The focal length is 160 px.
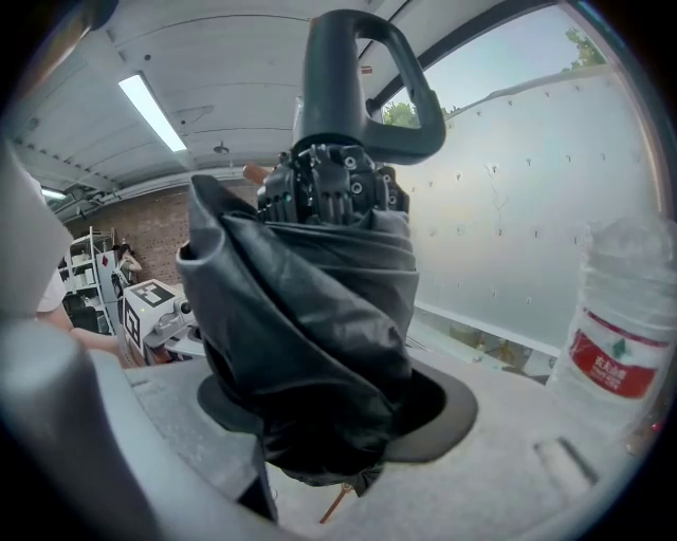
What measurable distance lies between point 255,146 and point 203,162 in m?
0.880

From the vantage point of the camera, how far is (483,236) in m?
0.626

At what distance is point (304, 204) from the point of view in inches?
3.10

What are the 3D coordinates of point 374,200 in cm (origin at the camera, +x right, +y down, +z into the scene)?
(2.0, -3.4, 7.8)

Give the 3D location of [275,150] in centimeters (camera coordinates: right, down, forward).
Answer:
(-94.1, -177.7, 203.8)

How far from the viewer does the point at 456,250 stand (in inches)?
30.81

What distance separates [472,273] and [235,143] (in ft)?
9.375

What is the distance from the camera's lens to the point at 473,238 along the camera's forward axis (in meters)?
0.680

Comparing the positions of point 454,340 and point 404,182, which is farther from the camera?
point 404,182

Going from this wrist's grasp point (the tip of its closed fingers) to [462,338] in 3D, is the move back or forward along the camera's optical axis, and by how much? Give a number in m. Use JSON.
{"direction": "forward", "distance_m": 0.697}

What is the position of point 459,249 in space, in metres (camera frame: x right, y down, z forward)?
(0.686, -0.093, 0.764)

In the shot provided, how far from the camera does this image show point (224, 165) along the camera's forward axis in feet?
6.564

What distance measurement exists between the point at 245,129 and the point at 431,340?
289.4 cm

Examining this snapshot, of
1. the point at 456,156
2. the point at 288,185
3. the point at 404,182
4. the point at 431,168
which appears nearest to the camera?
the point at 288,185

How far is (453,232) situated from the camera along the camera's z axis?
786 mm

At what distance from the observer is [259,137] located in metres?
1.663

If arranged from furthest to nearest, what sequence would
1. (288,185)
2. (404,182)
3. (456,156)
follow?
(404,182)
(456,156)
(288,185)

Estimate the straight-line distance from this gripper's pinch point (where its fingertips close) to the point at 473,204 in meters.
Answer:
0.972

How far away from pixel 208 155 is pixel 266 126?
100.9 cm

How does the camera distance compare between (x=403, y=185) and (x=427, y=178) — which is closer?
(x=427, y=178)

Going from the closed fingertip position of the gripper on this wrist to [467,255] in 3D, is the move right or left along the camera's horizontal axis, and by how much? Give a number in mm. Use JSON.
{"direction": "right", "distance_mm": 711}

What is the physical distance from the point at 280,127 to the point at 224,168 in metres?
1.086

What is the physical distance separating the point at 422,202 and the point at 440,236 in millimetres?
261

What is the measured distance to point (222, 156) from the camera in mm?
1796

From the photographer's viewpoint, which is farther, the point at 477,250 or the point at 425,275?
the point at 425,275

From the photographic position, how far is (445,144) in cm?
69.6

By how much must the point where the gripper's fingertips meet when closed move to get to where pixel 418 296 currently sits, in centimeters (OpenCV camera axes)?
(59.4, 16.4, 96.5)
